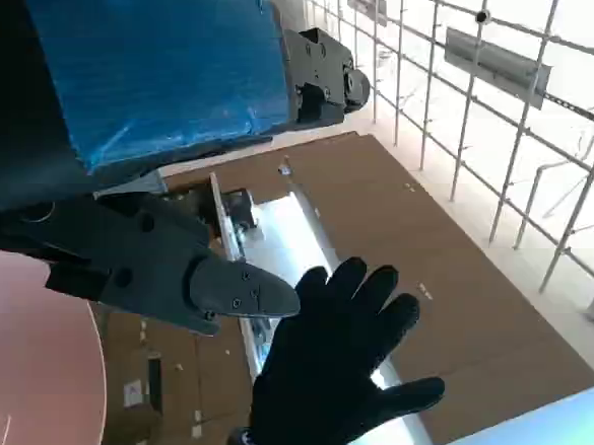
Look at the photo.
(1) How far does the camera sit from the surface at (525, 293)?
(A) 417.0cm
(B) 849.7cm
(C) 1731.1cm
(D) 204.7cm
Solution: (D)
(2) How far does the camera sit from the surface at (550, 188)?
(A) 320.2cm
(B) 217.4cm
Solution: (B)
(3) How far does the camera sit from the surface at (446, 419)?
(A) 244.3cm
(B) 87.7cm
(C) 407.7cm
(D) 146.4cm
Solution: (D)
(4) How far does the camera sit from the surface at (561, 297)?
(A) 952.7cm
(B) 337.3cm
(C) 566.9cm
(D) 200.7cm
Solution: (D)
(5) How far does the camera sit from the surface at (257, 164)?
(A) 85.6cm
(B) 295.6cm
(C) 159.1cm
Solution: (B)
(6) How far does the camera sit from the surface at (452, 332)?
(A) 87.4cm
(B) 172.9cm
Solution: (B)
